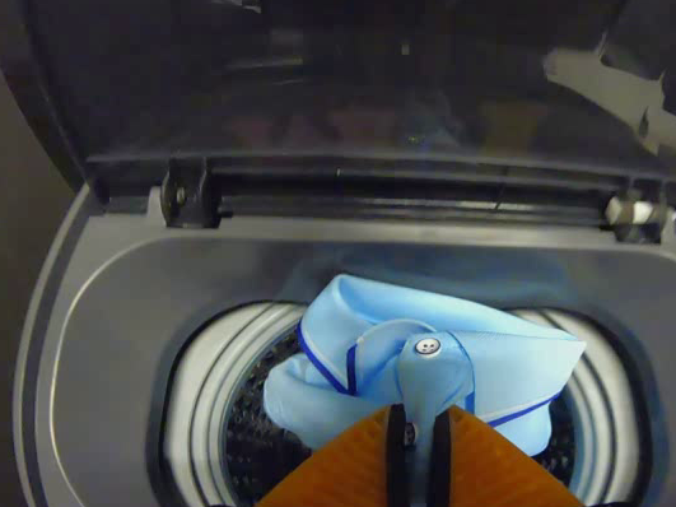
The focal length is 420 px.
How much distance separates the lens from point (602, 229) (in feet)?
0.58

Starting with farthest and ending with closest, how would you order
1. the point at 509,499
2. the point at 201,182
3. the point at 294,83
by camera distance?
the point at 201,182, the point at 294,83, the point at 509,499

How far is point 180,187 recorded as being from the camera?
198 millimetres

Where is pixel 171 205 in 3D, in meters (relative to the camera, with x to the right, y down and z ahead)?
(-0.084, -0.026, 0.195)

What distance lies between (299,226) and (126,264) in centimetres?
9.1

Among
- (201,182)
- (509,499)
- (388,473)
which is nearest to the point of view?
(509,499)

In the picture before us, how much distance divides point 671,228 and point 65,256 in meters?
0.32

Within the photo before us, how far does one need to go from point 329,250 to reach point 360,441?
10.0cm

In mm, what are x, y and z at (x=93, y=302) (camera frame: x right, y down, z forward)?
(-123, 27, 180)

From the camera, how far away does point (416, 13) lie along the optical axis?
0.13m

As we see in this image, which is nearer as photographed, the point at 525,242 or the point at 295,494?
the point at 295,494

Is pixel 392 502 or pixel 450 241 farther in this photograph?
pixel 450 241

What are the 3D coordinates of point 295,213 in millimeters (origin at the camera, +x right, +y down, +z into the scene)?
(-20, -22, 197)

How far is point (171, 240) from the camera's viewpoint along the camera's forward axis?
19.3cm

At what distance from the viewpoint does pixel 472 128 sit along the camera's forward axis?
17.1 centimetres

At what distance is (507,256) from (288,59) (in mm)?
139

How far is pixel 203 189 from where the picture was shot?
191 mm

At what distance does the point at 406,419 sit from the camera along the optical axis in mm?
132

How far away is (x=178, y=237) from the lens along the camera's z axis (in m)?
0.19

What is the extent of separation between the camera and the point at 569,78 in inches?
5.58

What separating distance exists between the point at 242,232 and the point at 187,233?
0.03 metres

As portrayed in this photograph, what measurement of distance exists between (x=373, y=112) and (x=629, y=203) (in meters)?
0.14

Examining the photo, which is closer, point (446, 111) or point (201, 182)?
point (446, 111)
